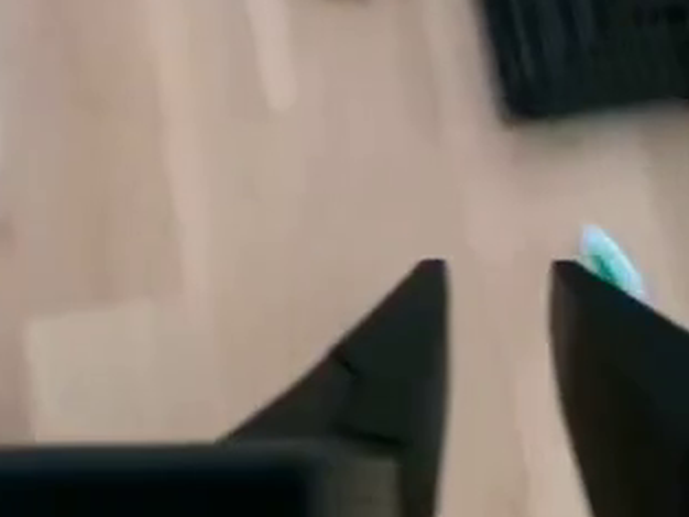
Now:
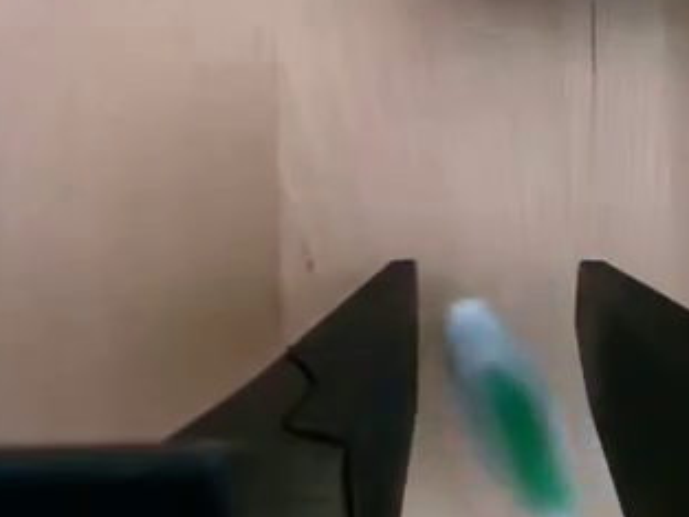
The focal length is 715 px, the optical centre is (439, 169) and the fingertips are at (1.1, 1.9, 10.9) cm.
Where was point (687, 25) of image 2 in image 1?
[648, 130]
